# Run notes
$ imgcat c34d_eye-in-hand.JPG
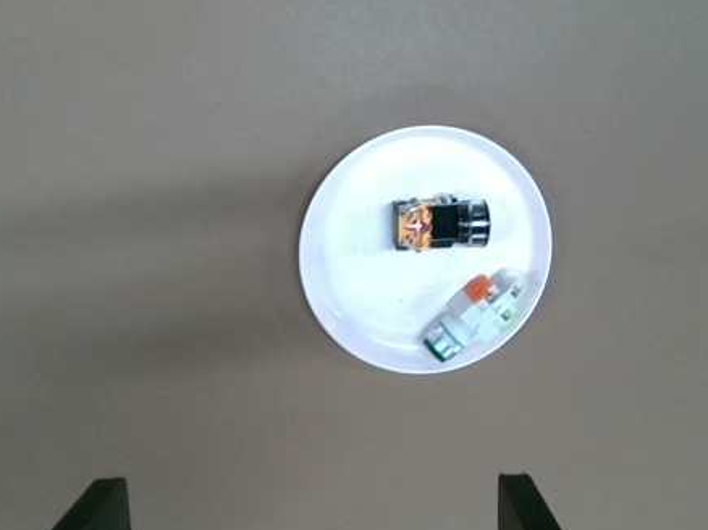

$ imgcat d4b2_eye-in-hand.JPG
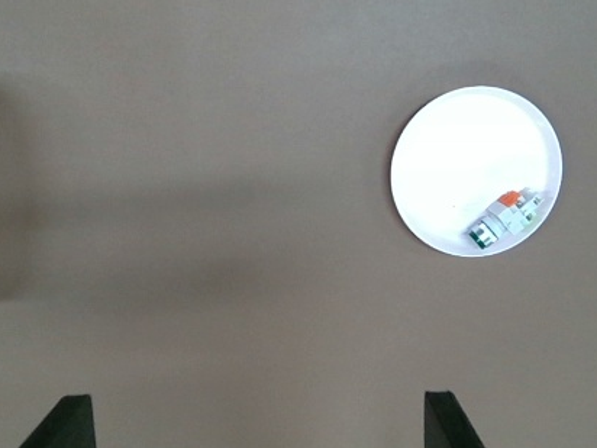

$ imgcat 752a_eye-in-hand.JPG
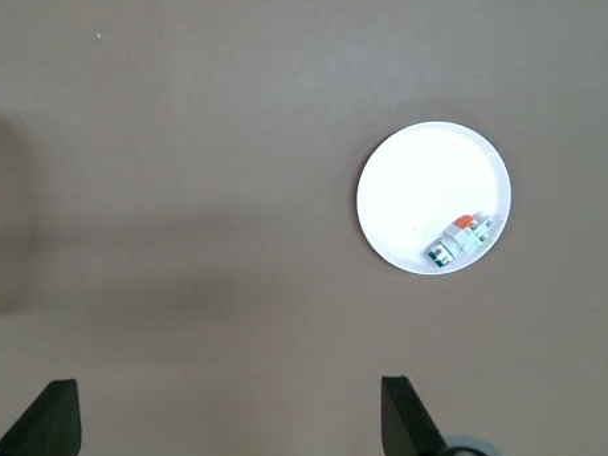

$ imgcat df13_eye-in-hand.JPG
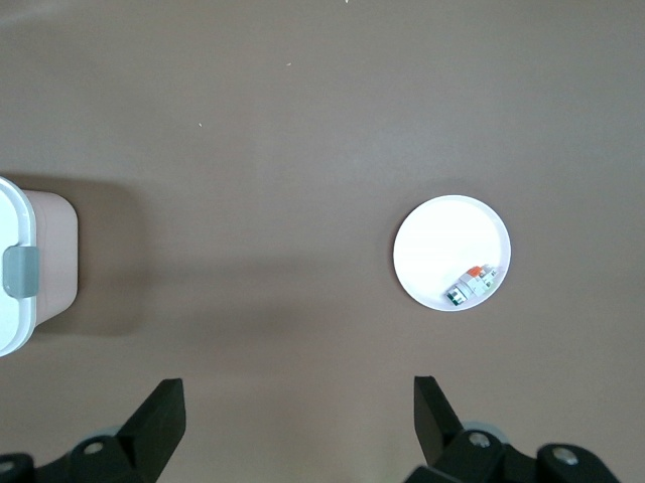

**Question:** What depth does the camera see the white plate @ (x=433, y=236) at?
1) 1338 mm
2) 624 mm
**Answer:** 2

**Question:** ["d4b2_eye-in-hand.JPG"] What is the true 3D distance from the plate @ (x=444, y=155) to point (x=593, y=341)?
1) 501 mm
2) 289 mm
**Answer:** 2

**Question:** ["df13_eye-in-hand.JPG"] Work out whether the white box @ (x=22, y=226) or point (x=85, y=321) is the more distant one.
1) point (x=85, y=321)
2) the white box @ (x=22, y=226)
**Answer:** 1

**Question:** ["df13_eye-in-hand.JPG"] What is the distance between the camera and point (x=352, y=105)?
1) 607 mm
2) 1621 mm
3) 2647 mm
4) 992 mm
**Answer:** 1

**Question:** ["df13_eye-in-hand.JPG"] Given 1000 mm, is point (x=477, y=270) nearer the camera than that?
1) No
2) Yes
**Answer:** 2

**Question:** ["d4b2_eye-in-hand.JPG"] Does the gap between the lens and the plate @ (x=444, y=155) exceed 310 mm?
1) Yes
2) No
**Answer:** 1

